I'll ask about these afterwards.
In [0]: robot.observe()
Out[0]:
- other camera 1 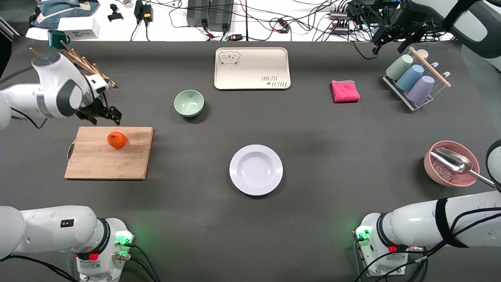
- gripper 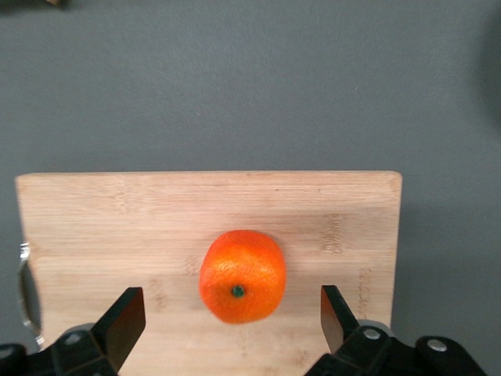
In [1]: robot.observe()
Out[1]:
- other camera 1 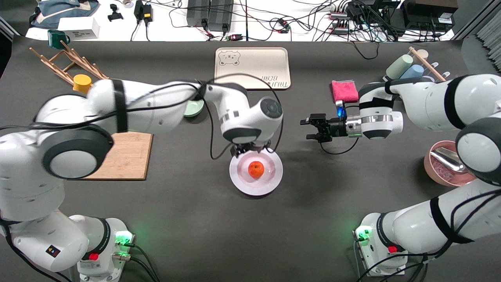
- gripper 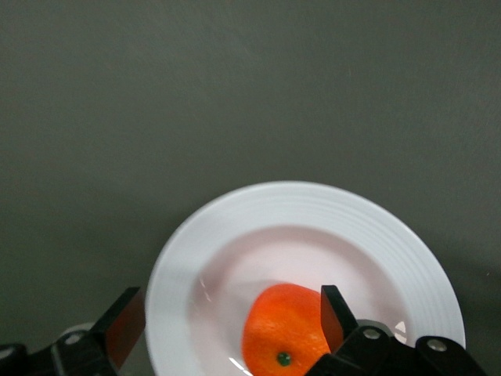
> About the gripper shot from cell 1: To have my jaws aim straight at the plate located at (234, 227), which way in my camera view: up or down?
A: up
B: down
A
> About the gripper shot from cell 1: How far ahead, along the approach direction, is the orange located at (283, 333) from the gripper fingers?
0.8 inches
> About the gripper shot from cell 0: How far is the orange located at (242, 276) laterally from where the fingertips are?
right 0.1 inches
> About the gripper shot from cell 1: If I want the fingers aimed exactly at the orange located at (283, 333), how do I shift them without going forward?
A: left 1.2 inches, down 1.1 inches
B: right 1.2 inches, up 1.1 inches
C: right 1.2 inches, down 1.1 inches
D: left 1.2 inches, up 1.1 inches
C
